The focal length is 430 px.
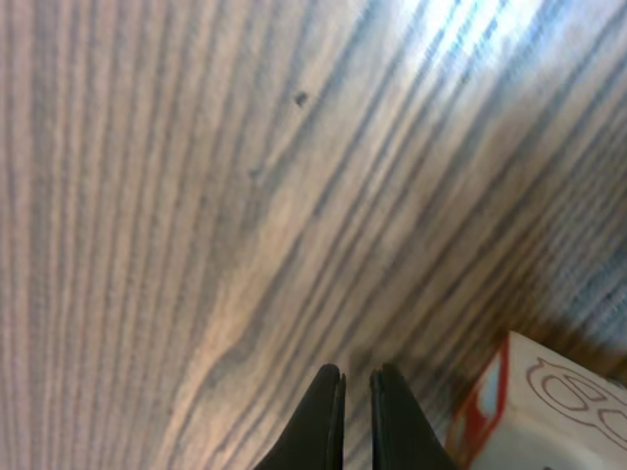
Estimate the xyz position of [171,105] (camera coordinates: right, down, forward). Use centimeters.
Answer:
(-3.6, -3.3, 11.2)

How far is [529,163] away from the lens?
7.8 cm

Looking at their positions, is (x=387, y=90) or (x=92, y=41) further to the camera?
(x=92, y=41)

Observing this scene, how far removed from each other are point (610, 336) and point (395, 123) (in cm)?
6.1

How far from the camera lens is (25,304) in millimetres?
163

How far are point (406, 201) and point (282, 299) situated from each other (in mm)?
42

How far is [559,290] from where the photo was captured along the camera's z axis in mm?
81

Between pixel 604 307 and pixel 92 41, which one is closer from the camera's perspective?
pixel 604 307

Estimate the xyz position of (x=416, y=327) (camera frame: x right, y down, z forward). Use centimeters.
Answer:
(2.4, 2.1, 9.7)

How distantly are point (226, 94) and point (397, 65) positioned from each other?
0.139ft

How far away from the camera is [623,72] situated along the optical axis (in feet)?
0.223

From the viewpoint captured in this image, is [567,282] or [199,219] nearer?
[567,282]

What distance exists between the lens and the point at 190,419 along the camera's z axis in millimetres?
139

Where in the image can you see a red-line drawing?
(574, 411)

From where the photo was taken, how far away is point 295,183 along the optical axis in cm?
10.2

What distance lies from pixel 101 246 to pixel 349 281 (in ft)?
0.271

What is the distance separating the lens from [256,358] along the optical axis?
12.0 centimetres

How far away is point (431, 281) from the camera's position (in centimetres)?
9.2
